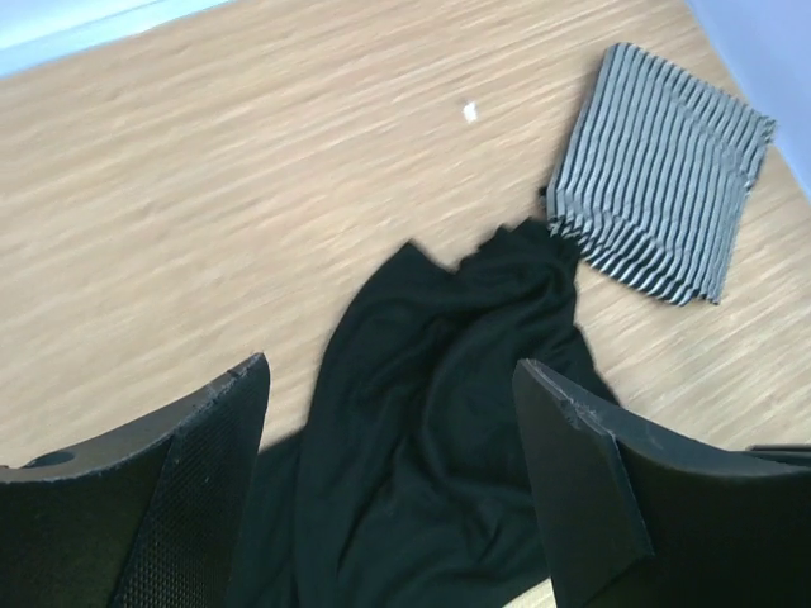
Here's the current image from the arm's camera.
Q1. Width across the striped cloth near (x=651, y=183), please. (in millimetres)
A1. 185 mm.

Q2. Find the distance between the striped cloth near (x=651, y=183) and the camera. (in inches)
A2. 18.4 in.

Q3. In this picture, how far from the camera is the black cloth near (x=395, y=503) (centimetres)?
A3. 40.1 cm.

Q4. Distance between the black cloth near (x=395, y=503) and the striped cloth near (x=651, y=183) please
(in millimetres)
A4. 373 mm.

